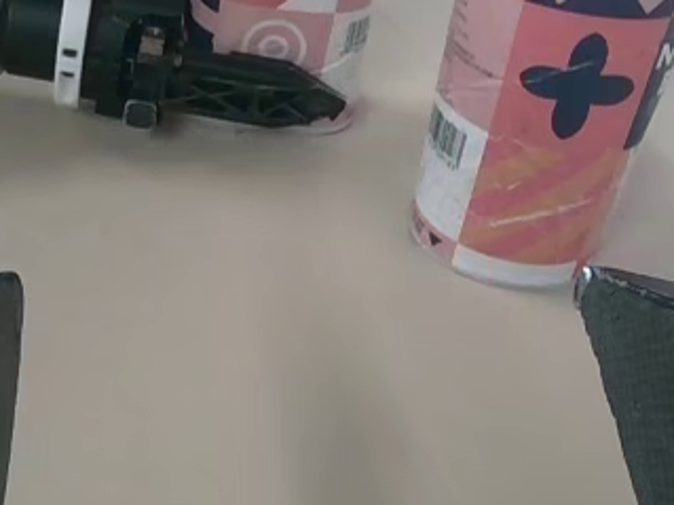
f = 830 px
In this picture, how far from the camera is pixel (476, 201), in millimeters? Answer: 270 mm
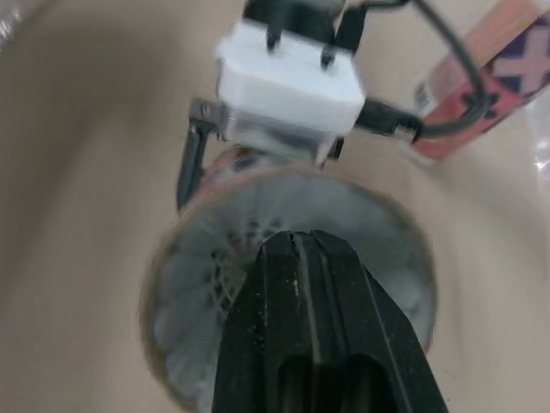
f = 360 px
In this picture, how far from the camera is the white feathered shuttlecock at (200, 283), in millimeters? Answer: 95 mm
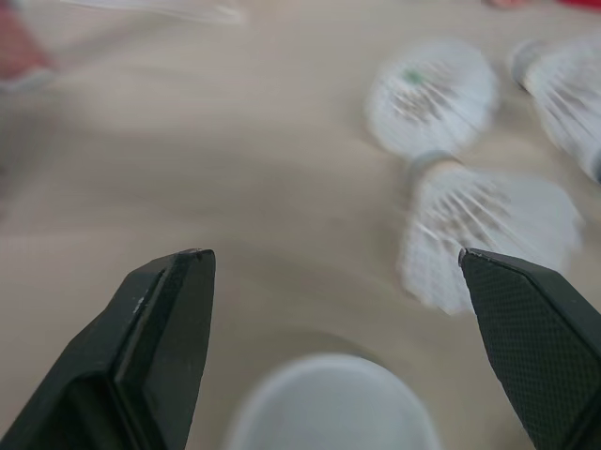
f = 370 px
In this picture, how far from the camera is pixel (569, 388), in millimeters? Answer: 61 mm
